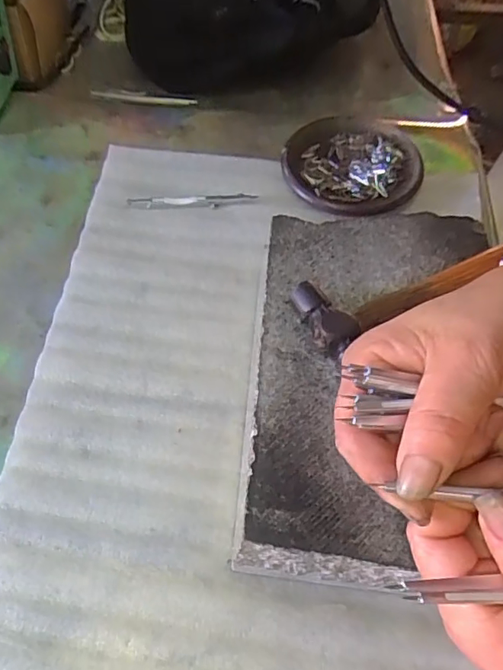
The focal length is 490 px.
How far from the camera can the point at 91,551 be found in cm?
27.3

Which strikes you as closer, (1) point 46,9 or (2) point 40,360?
(2) point 40,360

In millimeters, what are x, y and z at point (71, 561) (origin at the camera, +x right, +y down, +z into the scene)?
(-110, 139, 269)

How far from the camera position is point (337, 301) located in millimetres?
331

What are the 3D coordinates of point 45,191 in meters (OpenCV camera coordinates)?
(-0.187, -0.125, 0.457)

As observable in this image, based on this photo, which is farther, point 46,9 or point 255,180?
point 46,9

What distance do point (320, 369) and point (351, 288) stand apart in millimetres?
65

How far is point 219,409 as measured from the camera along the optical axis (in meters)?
0.339

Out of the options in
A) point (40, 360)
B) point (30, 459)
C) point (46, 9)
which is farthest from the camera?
point (46, 9)

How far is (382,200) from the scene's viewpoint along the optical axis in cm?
45.2

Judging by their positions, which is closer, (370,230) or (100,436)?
(100,436)

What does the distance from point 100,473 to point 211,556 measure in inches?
3.58

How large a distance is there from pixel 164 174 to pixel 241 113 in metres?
0.103

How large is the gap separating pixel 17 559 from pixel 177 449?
0.124 metres

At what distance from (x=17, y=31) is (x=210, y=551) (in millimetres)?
522

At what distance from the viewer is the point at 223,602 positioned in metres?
0.265

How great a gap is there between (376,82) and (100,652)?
2.020ft

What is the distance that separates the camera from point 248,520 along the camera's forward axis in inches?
9.61

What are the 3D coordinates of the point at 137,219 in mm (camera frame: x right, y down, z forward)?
(-99, -94, 438)

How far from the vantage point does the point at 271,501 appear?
251mm

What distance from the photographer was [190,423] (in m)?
0.330

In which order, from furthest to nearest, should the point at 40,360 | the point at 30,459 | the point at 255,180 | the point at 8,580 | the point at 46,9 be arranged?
the point at 46,9 > the point at 255,180 > the point at 40,360 > the point at 30,459 > the point at 8,580

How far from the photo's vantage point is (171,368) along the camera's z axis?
1.168 feet
